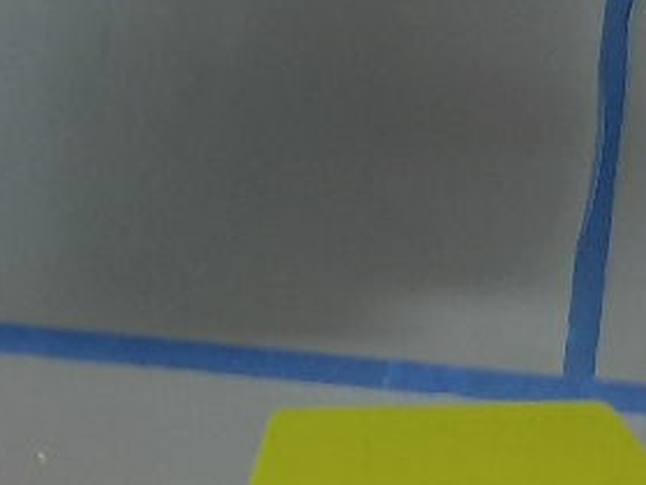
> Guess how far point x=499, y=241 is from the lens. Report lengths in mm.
350 millimetres.
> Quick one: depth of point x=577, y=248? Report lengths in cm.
34.8 centimetres.
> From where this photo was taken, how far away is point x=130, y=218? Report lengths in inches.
14.1 inches.
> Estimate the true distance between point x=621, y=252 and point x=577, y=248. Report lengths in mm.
14 millimetres.
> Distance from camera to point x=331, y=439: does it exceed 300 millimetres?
No.
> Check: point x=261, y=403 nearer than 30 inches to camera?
Yes.
